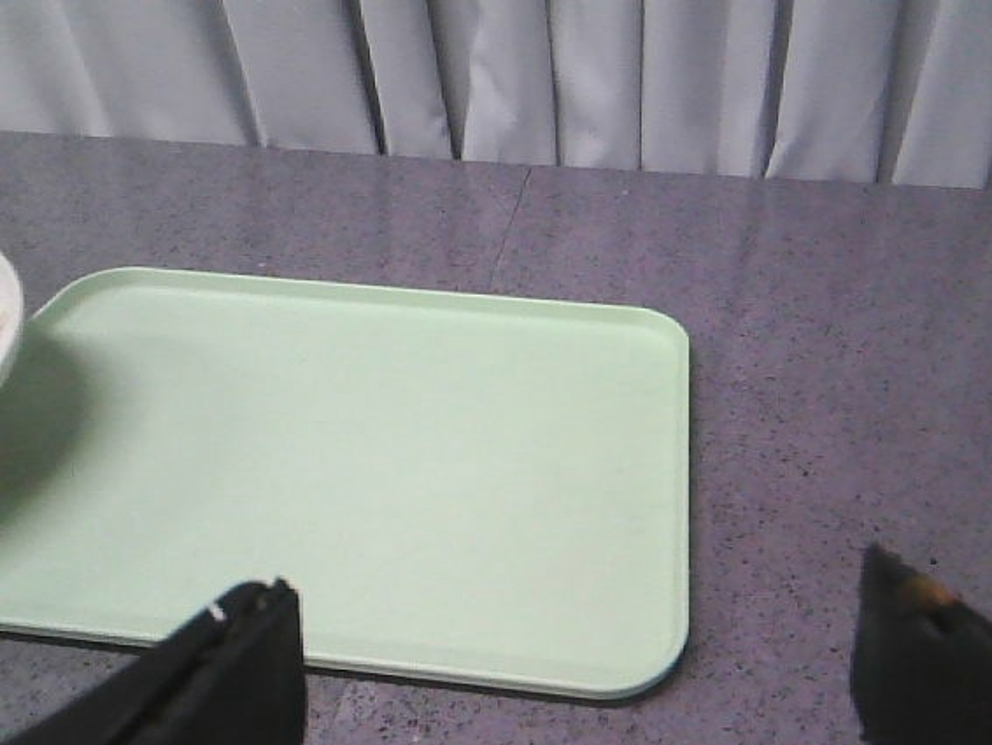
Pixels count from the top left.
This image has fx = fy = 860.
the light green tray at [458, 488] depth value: 0.41m.
